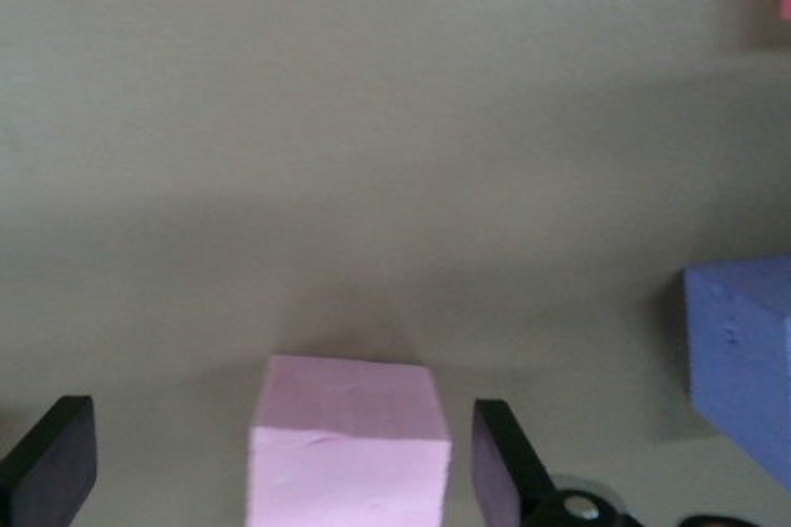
Q1. How far away along the pointing direction is the pink block at pixel (344,468) from the gripper fingertips? Use cm. Roughly is fine. Return JSON.
A1. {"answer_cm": 3}

Q2. Does the extended centerline of the gripper come within 1.9 cm of the pink block at pixel (344,468)? Return JSON.
A2. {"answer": false}

